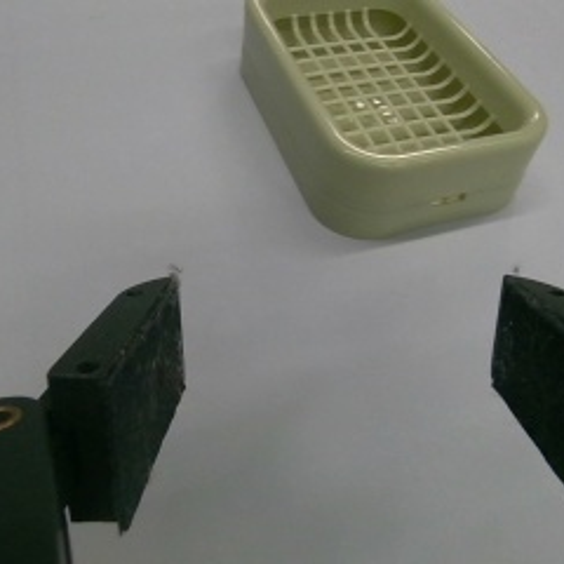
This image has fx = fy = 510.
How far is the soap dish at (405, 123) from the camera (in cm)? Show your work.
True size ≈ 10.3 cm
Edges: (264, 118), (544, 118)
Size in the image = 544 - 264 = 280 px
Depth = focal length * true size / size in the image = 510 * 10.3 / 280 = 18.8 cm
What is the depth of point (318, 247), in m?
0.177
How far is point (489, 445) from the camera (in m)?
0.141
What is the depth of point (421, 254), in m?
0.179
